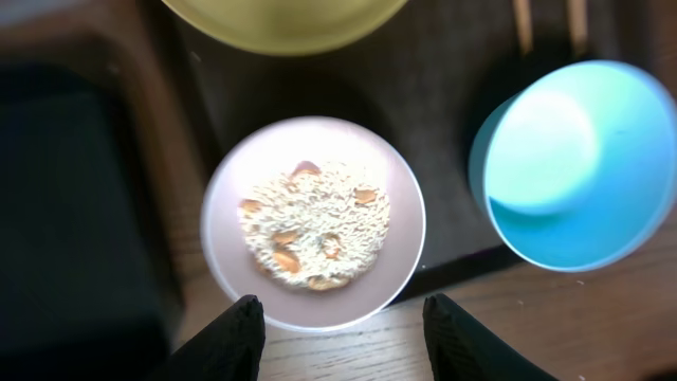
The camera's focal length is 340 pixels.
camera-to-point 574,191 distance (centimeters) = 23.7
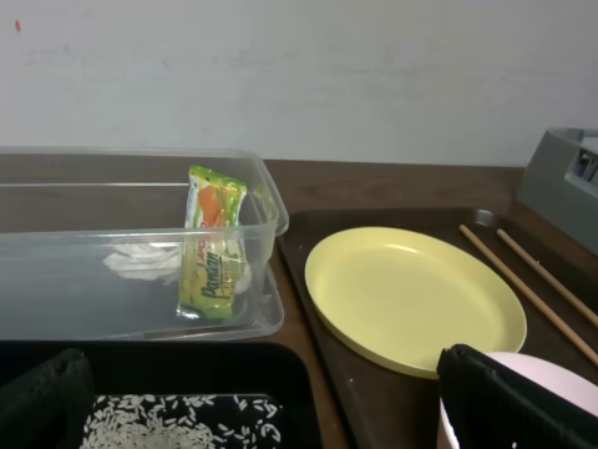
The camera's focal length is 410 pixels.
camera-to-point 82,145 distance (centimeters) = 54.7
